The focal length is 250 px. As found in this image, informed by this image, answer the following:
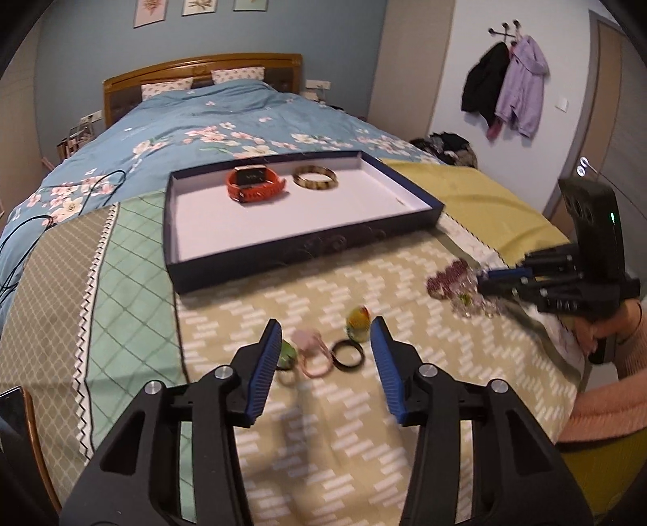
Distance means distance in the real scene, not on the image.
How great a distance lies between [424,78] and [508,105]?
933 mm

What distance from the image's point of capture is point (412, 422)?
0.204ft

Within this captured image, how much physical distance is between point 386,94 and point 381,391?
271.4cm

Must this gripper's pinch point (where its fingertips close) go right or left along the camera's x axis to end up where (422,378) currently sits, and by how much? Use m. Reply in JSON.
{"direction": "right", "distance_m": 0.032}

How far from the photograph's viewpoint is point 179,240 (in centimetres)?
21.4

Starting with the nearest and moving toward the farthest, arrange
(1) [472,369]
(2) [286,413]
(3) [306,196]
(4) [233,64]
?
(2) [286,413]
(1) [472,369]
(3) [306,196]
(4) [233,64]

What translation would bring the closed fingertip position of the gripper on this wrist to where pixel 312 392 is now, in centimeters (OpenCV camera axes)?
(-0.8, 4.3, 0.2)

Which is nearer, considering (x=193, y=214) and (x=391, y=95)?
(x=193, y=214)

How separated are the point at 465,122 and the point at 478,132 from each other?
13.9 cm

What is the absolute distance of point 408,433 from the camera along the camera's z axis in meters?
0.12

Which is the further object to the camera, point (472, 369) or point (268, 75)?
point (268, 75)

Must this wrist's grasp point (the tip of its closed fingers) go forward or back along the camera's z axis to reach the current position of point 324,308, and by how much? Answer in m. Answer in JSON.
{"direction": "forward", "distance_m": 0.052}

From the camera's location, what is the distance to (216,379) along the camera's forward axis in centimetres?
7.0

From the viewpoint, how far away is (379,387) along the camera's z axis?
5.51 inches

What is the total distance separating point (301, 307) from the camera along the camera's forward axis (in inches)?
7.11

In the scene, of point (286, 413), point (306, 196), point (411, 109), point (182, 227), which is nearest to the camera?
point (286, 413)

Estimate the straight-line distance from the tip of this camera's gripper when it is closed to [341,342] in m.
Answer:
0.04

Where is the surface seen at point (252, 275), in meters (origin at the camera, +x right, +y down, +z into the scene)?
(-0.060, 0.012, 0.196)

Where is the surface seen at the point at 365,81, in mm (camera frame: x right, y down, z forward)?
(427, -1936, 2169)

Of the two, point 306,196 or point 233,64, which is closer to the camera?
point 306,196

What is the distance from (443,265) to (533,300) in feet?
0.34

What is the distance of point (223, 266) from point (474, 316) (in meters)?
0.21

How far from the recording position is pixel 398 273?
0.22 metres

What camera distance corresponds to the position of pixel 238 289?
0.604ft

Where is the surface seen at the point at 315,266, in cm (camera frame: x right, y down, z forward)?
(-1.0, 0.5, 21.6)

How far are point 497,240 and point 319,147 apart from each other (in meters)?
0.62

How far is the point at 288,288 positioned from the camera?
0.631 feet
